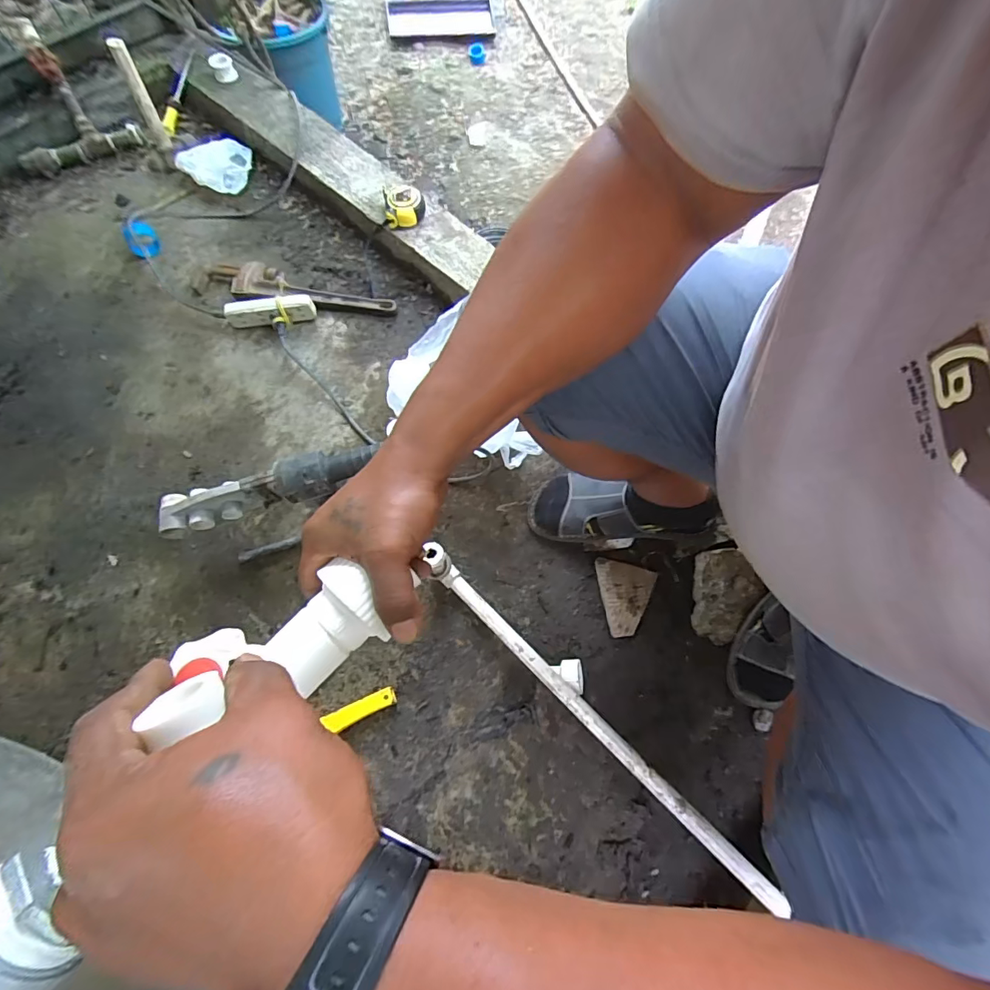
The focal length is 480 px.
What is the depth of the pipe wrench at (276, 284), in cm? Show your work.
Edge pixels: (209, 279), (395, 302)
Real size parallel to the image plane ≈ 33.4 cm
Size in the image = sqrt((395 - 209)^2 + (302 - 279)^2) = 187 px
Depth = focal length * real size / size in the image = 480 * 33.4 / 187 = 85.7 cm
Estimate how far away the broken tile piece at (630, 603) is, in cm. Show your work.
Edge pixels: (619, 561), (619, 639)
Real size parallel to the image plane ≈ 11.3 cm
Size in the image = 639 - 561 = 78 px
Depth = focal length * real size / size in the image = 480 * 11.3 / 78 = 69.5 cm
